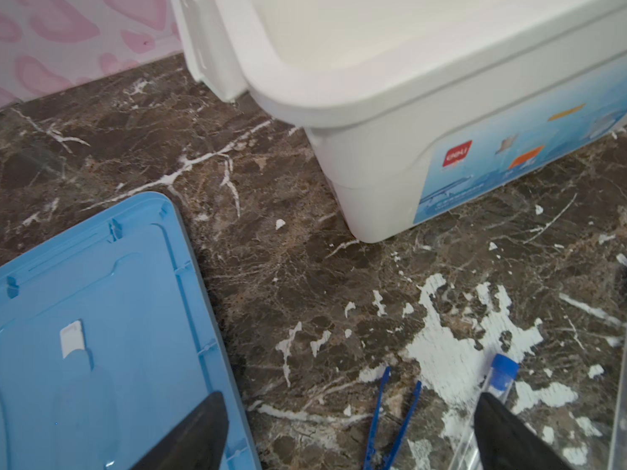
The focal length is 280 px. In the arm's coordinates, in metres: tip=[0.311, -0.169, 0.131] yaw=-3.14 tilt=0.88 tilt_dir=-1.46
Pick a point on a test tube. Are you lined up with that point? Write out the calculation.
Test tube: pixel (496, 384)
Where the gripper would land if it went straight down: (365, 392)
Gap right in the image ≈ 0.090 m
Gap up in the image ≈ 0.005 m
Image right, in the arm's axes = (cos(yaw), sin(yaw)) = (cos(-3.14), sin(-3.14)) = (-1.000, -0.002)
Image up, in the arm's axes = (-sin(yaw), cos(yaw)) = (0.002, -1.000)
Move = gap right · image right + gap up · image up = 0.090 · (-1.000, -0.002) + 0.005 · (0.002, -1.000) = (-0.090, -0.005) m
Target = tip + move = (0.311, -0.169) + (-0.090, -0.005) = (0.221, -0.174) m
Length of the move = √((-0.090)² + (-0.005)²) = 0.090 m
Lined up (within 0.02 m)? 0.090 ≥ 0.02, so no
